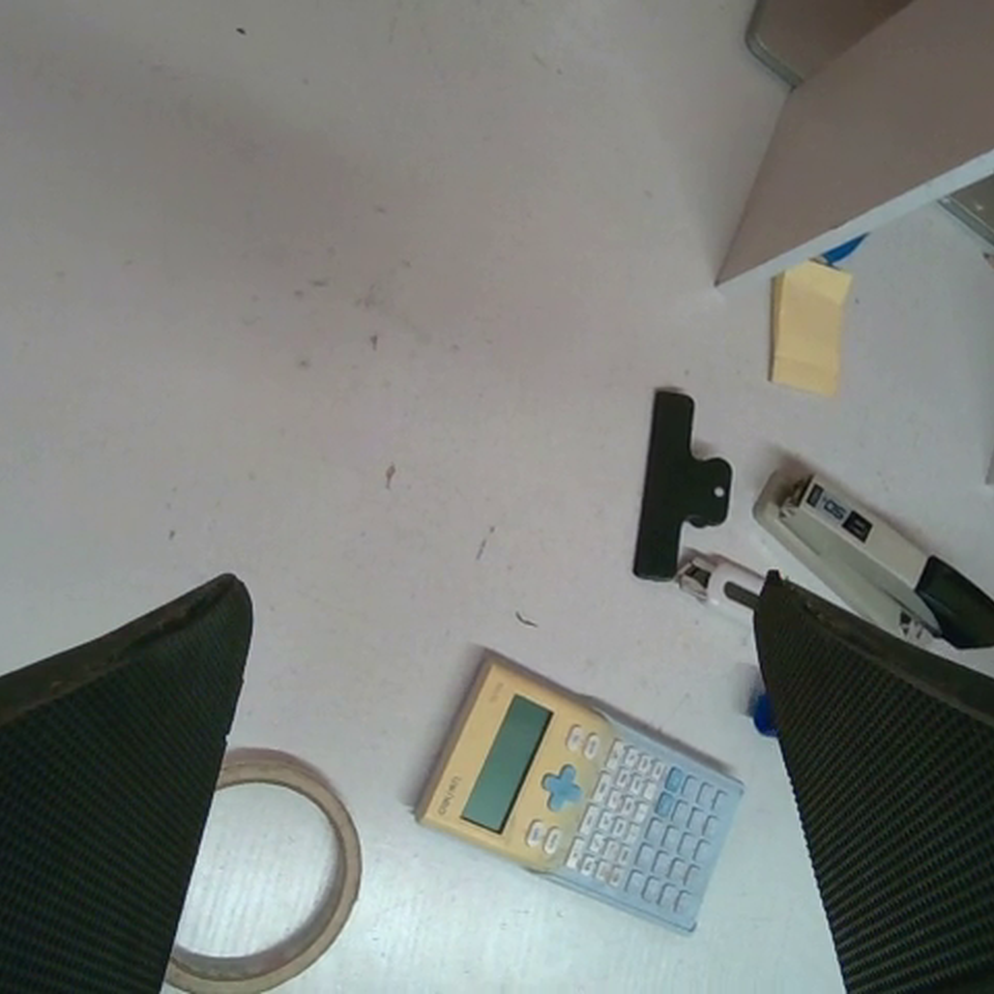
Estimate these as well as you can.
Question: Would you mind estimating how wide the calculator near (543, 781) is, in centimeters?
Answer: 7.8 cm

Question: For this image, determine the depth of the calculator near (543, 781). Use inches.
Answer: 14.9 in

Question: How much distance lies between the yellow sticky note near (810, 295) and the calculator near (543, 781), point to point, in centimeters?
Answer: 31.7 cm

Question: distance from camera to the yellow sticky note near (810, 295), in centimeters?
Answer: 48.0 cm

